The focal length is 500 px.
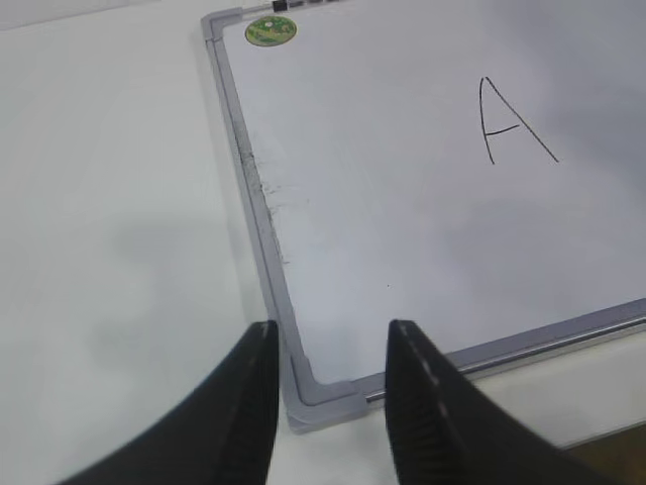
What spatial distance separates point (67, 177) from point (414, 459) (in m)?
0.430

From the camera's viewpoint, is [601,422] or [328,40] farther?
[328,40]

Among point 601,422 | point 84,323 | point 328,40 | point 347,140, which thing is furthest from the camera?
point 328,40

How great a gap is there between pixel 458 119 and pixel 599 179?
0.123 m

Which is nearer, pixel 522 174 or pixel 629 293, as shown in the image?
pixel 629 293

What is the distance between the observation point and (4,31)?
1.889 ft

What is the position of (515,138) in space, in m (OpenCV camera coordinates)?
(0.164, -0.074, 0.425)

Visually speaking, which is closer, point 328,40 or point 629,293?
point 629,293

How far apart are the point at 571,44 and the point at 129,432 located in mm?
509

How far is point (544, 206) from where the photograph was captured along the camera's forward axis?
384 millimetres

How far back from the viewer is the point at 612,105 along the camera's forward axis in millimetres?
442

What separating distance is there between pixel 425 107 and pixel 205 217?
221 mm

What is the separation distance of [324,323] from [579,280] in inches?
7.07

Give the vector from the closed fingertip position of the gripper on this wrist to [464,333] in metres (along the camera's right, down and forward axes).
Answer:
(0.091, 0.036, 0.210)

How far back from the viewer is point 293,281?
36.0cm

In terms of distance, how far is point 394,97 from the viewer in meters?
0.465

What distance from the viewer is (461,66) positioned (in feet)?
1.592

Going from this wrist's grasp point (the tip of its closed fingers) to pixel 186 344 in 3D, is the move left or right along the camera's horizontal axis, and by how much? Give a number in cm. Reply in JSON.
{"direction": "left", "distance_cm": 9.6}

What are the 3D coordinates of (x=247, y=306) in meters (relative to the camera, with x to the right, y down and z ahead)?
(-0.054, 0.057, 0.353)

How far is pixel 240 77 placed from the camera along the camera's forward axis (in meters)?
0.496

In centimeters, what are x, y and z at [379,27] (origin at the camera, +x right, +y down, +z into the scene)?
(5.9, -21.0, 52.9)

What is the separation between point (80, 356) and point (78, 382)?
18 millimetres

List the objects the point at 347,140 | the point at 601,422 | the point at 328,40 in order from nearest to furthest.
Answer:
1. the point at 601,422
2. the point at 347,140
3. the point at 328,40

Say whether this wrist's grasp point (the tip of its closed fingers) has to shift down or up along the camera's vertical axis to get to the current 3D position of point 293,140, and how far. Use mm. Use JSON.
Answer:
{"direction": "up", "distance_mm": 111}

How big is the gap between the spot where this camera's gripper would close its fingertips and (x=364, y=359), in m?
0.212

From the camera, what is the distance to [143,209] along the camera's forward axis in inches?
16.19

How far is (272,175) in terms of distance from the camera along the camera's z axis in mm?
420
